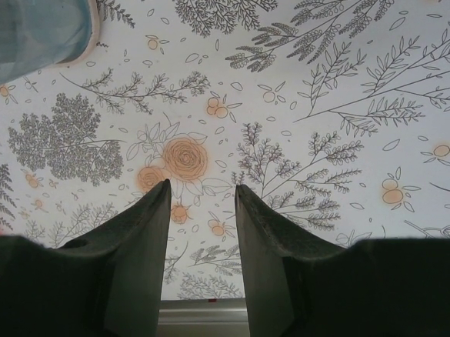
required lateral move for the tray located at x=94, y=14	left
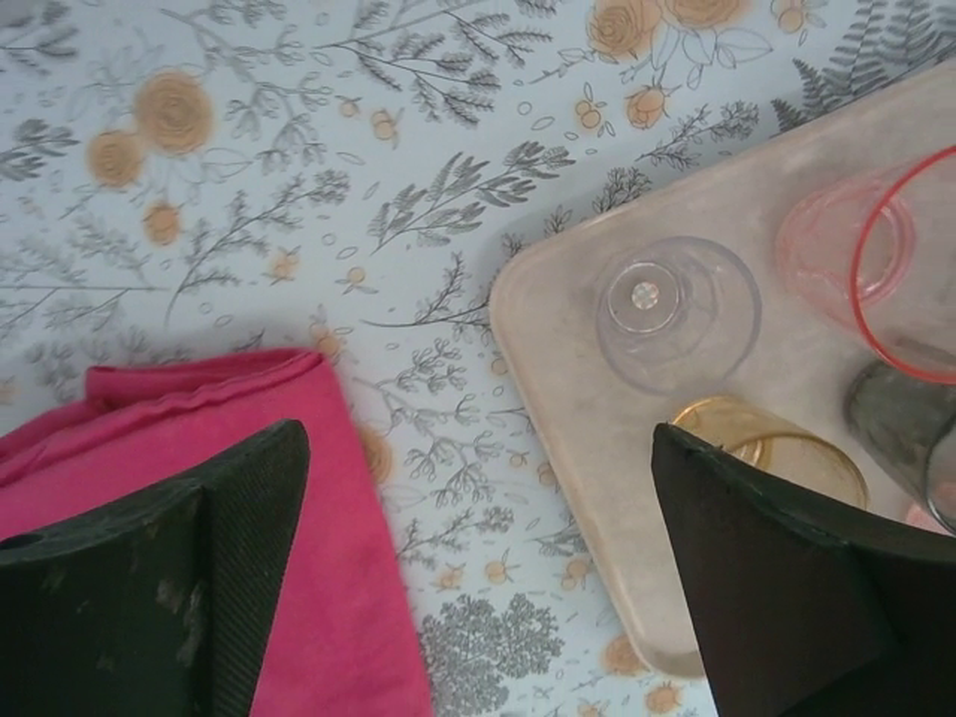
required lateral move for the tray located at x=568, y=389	right
